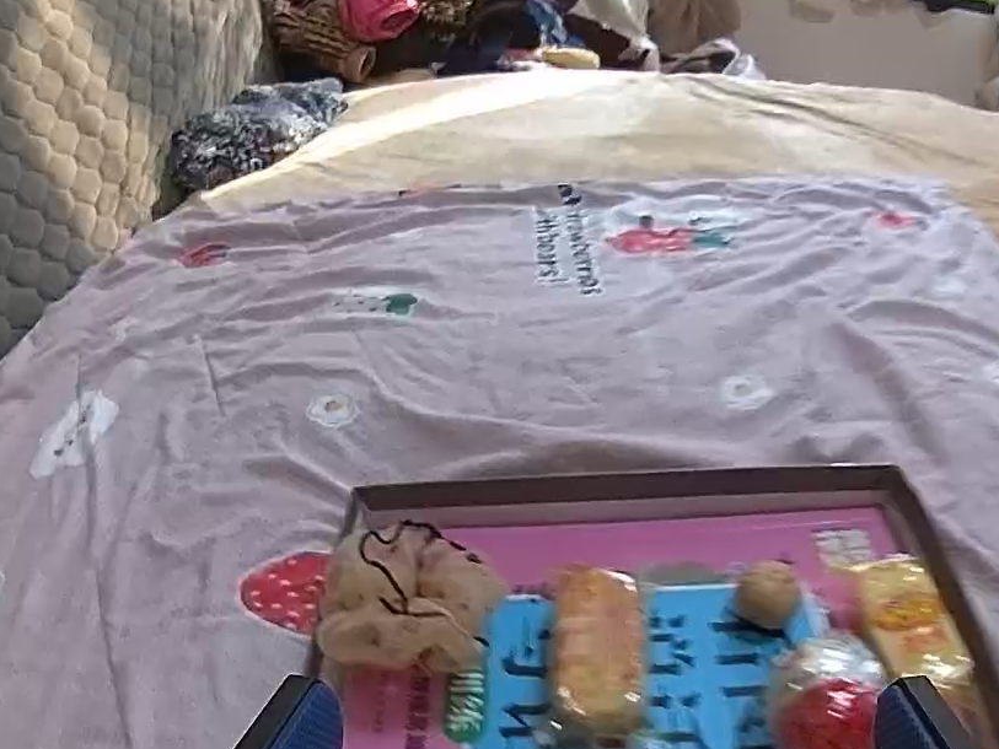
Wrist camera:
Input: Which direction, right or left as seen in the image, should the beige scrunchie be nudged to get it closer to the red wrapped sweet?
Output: right
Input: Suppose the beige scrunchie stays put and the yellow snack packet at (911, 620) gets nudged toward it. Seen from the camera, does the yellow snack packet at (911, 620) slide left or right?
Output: left
